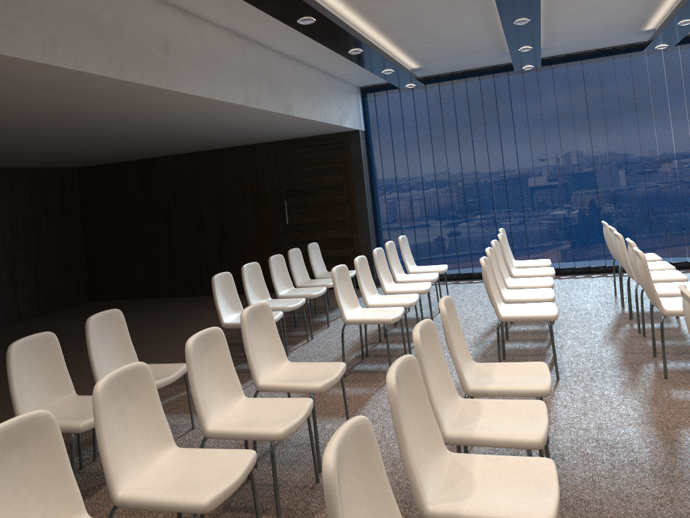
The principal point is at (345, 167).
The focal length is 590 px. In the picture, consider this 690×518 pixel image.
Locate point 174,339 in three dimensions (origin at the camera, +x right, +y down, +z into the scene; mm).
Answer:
(-2019, 2038, 7009)

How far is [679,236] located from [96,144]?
7.84m

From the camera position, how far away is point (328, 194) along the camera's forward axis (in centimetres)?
938

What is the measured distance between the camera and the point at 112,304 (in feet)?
33.4

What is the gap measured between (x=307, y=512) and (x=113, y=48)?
3.03 meters

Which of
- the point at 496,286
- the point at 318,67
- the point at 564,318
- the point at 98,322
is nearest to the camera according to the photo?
the point at 98,322

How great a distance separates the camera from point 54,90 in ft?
13.5

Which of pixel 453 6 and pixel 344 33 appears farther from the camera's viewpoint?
pixel 453 6

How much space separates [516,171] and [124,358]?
20.4 feet

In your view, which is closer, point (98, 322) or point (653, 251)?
point (98, 322)

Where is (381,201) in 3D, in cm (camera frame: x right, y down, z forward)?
(57, 53, 933)

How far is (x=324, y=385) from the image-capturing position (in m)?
3.40

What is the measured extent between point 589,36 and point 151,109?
536 cm

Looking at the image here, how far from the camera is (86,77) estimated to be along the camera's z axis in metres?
3.84

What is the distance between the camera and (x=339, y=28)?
5000 mm

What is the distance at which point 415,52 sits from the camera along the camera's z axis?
729cm

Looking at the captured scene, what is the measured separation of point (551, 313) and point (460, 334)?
4.40 feet

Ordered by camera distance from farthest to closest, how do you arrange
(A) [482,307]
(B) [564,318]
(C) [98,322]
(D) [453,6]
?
(A) [482,307] > (B) [564,318] > (D) [453,6] > (C) [98,322]

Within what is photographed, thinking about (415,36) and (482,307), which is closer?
(415,36)

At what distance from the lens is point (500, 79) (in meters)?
8.74

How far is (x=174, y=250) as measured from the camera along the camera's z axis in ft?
33.6

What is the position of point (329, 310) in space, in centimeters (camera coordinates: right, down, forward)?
(-21, 188, 777)

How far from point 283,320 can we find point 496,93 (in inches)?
191
